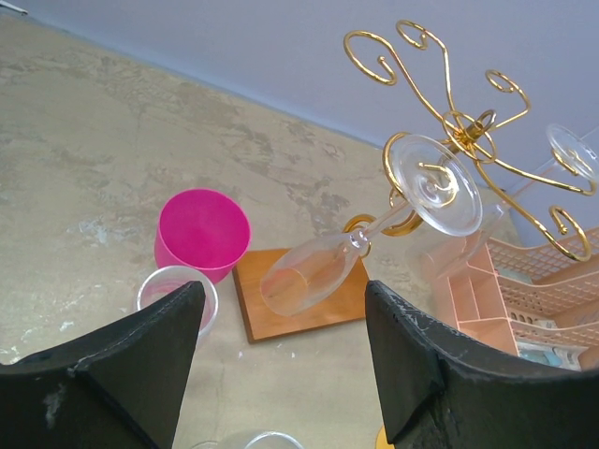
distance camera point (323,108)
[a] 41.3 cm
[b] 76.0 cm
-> [b]
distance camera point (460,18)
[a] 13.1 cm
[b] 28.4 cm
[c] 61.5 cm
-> [c]
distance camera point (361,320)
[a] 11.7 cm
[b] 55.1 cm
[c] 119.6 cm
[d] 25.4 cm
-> [b]
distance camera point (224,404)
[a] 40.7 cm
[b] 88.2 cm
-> [a]
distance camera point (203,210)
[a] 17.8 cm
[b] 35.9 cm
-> [b]
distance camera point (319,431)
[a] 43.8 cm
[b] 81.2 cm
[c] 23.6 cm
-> [a]
